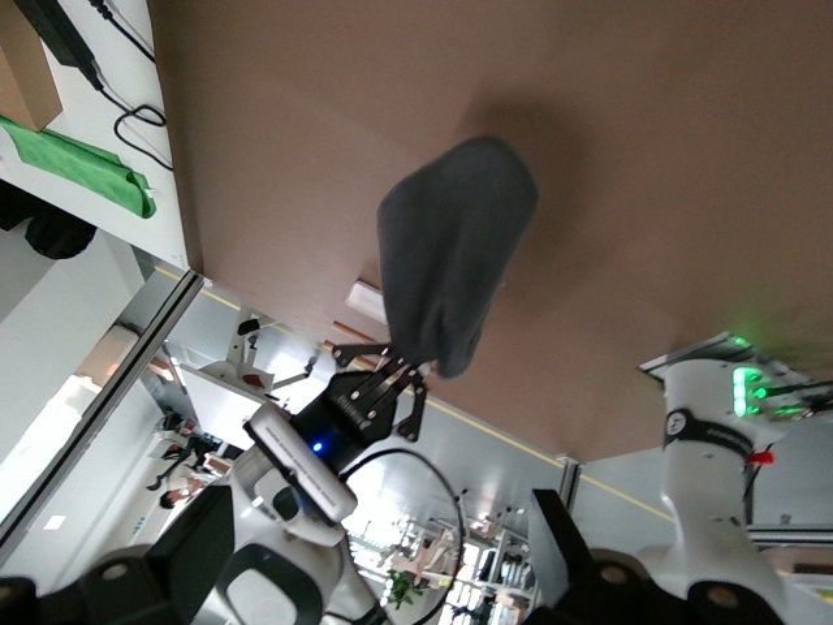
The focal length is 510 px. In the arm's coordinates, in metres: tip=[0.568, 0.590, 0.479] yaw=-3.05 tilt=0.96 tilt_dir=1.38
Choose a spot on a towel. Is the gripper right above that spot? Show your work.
Towel: at (456, 248)
Where the gripper would land: above the picture
Offset right in the picture ≈ -0.066 m
Offset up in the picture ≈ -0.274 m
Picture right, in the arm's axes = (cos(yaw), sin(yaw)) = (cos(-3.05), sin(-3.05)) = (-0.996, -0.091)
Picture up, in the arm's axes = (-sin(yaw), cos(yaw)) = (0.091, -0.996)
Move = offset right * picture right + offset up * picture up = -0.066 * (-0.996, -0.091) + (-0.274) * (0.091, -0.996) = (0.041, 0.279) m
Goal = tip + move = (0.568, 0.590) + (0.041, 0.279) = (0.609, 0.869) m
Distance to move = sqrt(0.041^2 + 0.279^2) = 0.282 m
Lined up (within 0.02 m)? 0.282 >= 0.02, so no
